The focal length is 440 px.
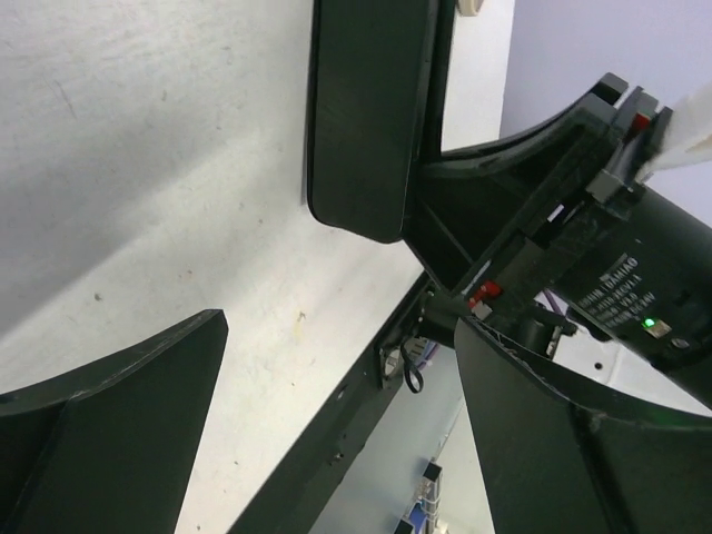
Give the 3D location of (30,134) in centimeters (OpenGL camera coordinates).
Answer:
(-10.0, 4.3, -13.3)

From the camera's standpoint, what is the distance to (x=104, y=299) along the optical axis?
17.0cm

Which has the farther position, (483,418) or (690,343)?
(690,343)

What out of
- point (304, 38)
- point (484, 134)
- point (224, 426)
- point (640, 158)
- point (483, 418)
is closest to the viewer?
point (483, 418)

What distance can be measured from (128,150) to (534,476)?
16.5 cm

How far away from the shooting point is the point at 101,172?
6.11 inches

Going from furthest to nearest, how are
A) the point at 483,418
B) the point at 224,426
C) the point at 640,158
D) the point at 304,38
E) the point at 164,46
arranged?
1. the point at 224,426
2. the point at 304,38
3. the point at 164,46
4. the point at 640,158
5. the point at 483,418

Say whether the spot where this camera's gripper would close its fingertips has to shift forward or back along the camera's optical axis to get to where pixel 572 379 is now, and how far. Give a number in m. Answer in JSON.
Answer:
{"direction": "back", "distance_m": 0.059}

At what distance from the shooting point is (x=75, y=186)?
149 millimetres

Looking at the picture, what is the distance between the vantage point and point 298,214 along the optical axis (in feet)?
0.85

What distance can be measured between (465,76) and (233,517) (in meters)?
0.42

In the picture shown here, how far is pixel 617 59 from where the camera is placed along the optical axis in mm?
505

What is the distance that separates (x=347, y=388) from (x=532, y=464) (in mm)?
323

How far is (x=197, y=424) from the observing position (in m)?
0.12

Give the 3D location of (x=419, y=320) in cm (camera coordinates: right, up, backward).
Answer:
(7.2, -5.3, -47.4)

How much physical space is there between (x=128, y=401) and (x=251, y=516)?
0.28m

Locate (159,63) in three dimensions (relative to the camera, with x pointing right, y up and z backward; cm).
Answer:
(-7.2, 7.7, -16.1)

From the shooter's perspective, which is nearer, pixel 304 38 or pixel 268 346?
pixel 304 38

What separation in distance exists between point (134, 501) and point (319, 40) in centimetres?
21.5

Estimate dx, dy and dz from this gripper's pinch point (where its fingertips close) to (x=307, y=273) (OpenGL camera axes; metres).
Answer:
(-0.025, 0.016, -0.138)

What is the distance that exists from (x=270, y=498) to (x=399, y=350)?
0.19 metres

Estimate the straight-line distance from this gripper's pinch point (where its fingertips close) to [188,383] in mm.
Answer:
52

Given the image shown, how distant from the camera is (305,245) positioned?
0.28 m

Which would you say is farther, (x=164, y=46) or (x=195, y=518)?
(x=195, y=518)

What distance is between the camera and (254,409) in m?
0.28

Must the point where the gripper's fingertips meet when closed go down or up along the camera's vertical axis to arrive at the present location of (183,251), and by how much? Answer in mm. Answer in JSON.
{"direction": "up", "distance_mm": 26}

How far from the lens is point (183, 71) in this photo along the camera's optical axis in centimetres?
17.0
